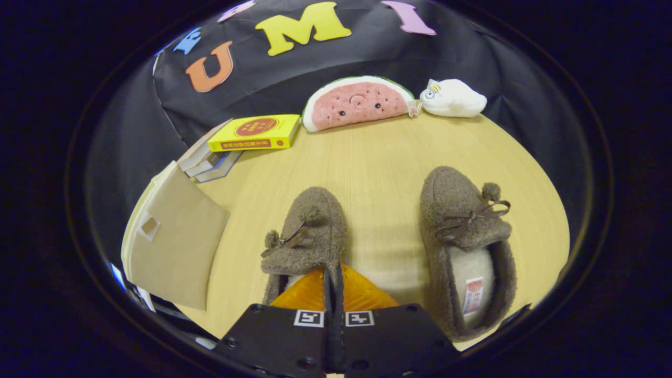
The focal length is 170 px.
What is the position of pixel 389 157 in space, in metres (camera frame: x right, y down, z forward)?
(0.089, -0.072, 0.298)

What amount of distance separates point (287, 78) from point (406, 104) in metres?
0.511

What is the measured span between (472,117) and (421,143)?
0.273 meters

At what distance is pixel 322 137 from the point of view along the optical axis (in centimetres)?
42.1

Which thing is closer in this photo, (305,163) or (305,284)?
(305,284)

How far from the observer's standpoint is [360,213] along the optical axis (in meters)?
0.221

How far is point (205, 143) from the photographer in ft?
1.288

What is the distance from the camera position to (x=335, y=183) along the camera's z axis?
28.0cm

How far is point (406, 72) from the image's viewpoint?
19.07 inches

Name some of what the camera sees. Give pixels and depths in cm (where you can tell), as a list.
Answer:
- beige storage box [174, 237]
- watermelon plush [357, 102]: 35.3 cm
- wooden table [378, 157]: 30.8 cm
- yellow book [254, 132]: 40.2 cm
- white plush [451, 98]: 28.8 cm

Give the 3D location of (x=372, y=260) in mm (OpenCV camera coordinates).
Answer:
(35, 86, 171)

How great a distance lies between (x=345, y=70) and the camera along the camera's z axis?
49.9 cm

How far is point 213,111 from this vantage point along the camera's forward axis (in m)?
0.591

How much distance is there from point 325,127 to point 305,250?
38.6 centimetres

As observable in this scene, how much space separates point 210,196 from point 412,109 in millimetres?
616

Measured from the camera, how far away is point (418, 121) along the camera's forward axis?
0.380 metres

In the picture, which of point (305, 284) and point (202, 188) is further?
point (202, 188)

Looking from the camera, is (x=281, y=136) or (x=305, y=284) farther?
(x=281, y=136)
